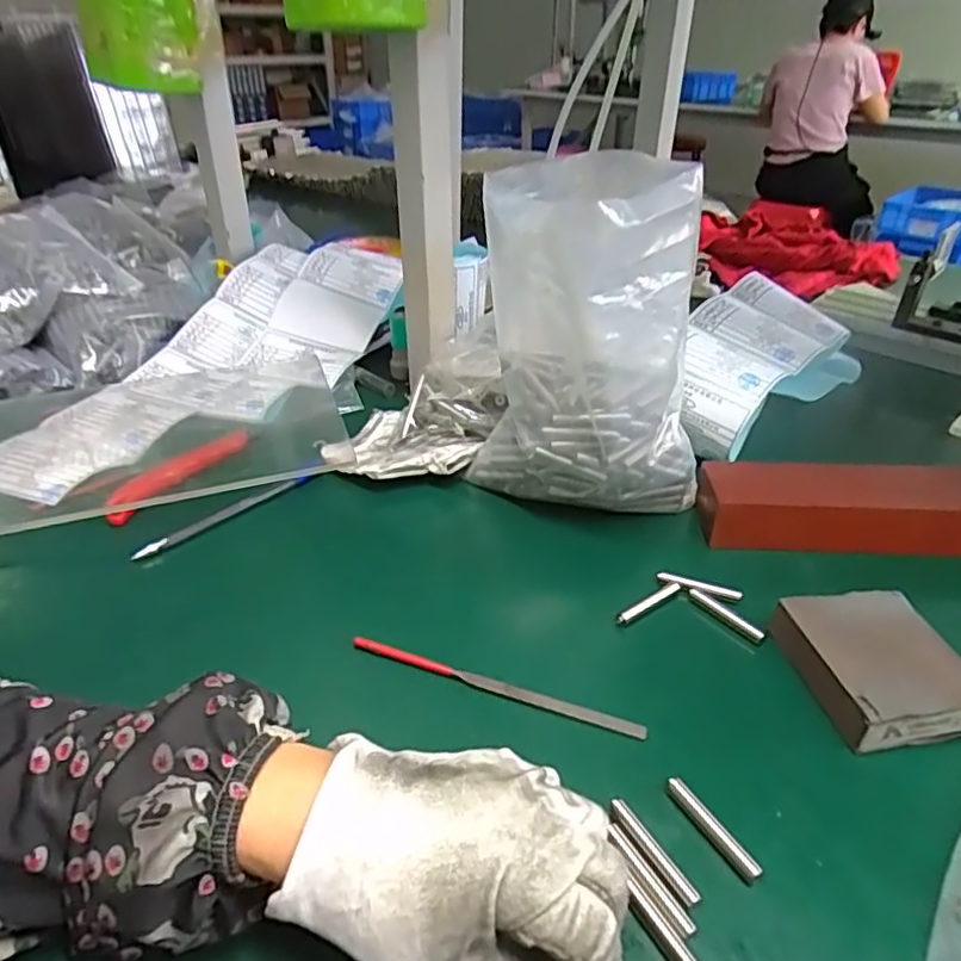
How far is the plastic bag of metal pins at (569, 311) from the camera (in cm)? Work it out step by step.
Endpoints: (604, 150), (581, 507)
Real size ≈ 23.2 cm
Apparent size = √((604 − 581)² + (507 − 150)²) = 358 px
Focal length ≈ 700 px
Distance = focal length × real size / apparent size = 700 × 23.2 / 358 = 45.4 cm
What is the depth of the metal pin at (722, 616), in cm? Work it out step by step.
Endpoints: (687, 590), (763, 641)
Real size ≈ 5.1 cm
Apparent size = √((763 − 687)² + (641 − 590)²) = 92 px
Distance = focal length × real size / apparent size = 700 × 5.1 / 92 = 38.8 cm
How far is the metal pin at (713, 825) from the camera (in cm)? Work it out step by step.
Endpoints: (667, 779), (757, 879)
Real size ≈ 5.7 cm
Apparent size = √((757 − 667)² + (879 − 779)²) = 135 px
Distance = focal length × real size / apparent size = 700 × 5.7 / 135 = 29.6 cm
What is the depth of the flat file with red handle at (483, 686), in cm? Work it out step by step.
Endpoints: (352, 643), (647, 735)
Real size ≈ 15.7 cm
Apparent size = √((647 − 352)² + (735 − 643)²) = 309 px
Distance = focal length × real size / apparent size = 700 × 15.7 / 309 = 35.6 cm
